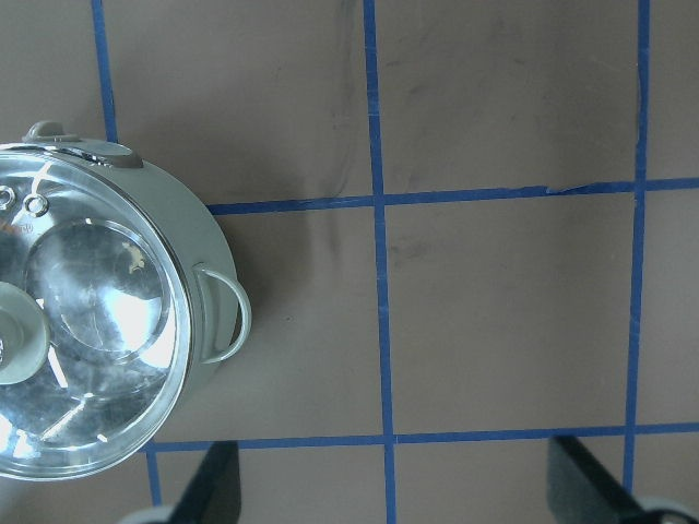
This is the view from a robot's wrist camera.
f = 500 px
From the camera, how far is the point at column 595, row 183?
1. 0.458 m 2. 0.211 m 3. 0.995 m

1.

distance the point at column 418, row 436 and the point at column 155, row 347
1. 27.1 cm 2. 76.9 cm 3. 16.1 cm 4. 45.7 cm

1.

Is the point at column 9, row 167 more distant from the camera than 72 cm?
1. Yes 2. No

2.

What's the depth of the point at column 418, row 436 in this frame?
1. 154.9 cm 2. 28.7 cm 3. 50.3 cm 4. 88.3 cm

3.

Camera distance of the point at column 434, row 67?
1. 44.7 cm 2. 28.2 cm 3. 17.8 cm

1.

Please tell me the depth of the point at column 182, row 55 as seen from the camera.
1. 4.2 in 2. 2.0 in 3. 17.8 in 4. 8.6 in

3.

